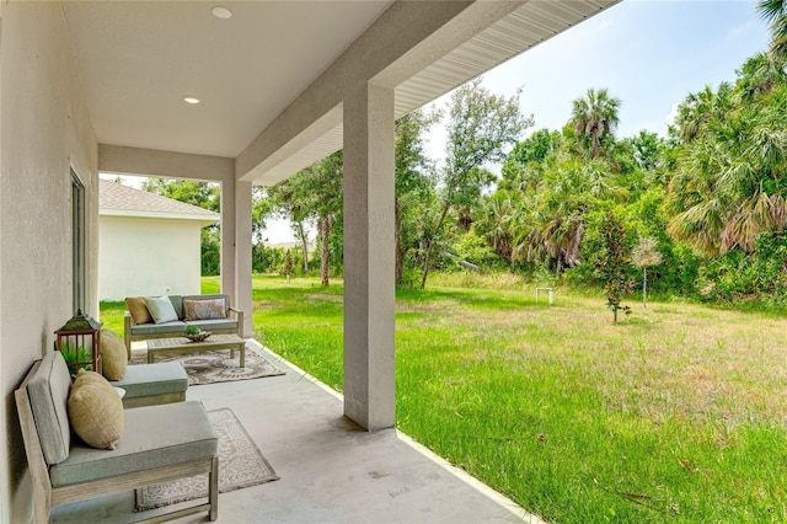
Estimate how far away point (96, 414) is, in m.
1.923
